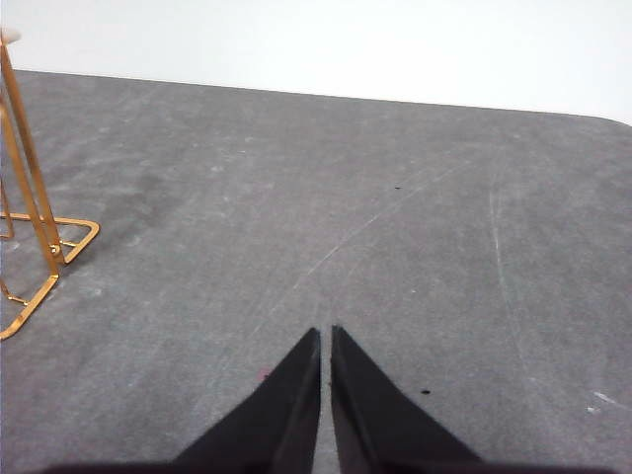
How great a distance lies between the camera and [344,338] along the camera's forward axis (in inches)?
4.44

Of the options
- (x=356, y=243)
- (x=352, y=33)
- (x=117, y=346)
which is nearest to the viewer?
(x=117, y=346)

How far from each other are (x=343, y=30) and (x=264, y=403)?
649 millimetres

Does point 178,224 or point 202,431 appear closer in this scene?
point 202,431

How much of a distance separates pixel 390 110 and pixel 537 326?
432 millimetres

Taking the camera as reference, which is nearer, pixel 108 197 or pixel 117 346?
pixel 117 346

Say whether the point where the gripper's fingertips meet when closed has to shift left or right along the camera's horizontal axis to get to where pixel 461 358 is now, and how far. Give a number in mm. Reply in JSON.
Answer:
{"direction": "right", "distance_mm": 83}

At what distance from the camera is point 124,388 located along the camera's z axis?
0.784ft

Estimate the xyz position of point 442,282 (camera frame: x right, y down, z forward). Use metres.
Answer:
(0.088, 0.035, 0.331)

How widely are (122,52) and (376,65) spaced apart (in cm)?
38.2

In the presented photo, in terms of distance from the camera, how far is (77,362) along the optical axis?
250 millimetres

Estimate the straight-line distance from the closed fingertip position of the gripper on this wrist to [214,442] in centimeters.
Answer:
5.5

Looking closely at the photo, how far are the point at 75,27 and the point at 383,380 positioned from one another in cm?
75.9

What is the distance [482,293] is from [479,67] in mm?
458

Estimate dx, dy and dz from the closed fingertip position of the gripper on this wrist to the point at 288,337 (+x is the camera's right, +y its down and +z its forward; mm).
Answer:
(-23, 34, 154)

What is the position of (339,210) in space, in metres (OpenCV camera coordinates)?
(0.014, -0.023, 0.407)

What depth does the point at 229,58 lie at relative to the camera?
0.67 m

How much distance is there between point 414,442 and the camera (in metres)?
0.07

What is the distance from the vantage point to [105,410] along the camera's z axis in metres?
0.23

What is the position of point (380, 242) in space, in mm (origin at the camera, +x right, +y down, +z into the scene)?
(47, 6, 369)

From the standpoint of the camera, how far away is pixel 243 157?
0.48 meters

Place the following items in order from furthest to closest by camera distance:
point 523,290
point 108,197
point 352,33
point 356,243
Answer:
point 352,33, point 108,197, point 356,243, point 523,290

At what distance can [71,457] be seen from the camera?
0.676 ft

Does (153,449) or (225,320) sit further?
(225,320)

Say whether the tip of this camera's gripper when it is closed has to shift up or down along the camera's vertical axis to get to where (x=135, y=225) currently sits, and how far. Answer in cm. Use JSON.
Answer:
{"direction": "up", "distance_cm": 3.8}

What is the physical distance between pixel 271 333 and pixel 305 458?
18.4 centimetres

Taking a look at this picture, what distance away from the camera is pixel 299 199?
1.369 ft
